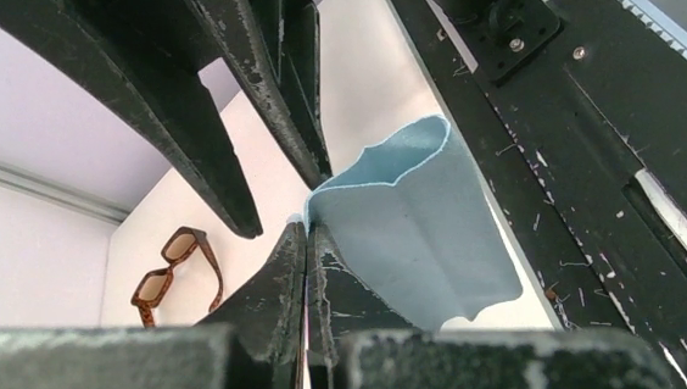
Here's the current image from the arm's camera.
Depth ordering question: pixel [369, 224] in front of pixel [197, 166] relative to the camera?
Yep
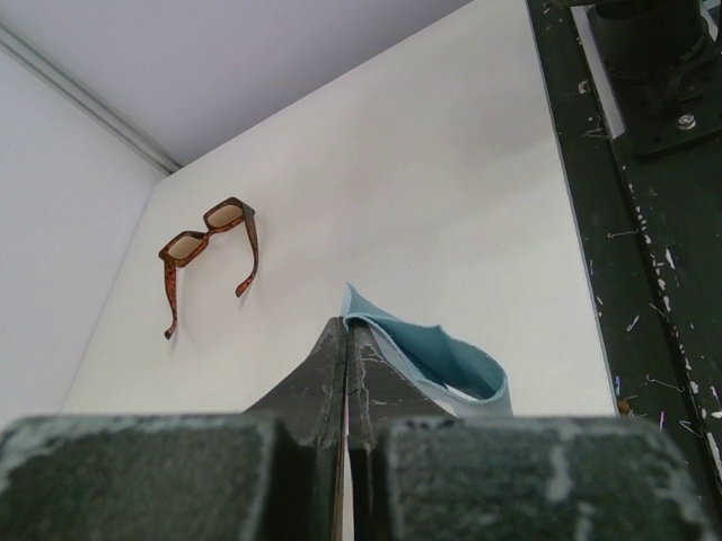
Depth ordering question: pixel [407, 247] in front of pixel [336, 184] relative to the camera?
Yep
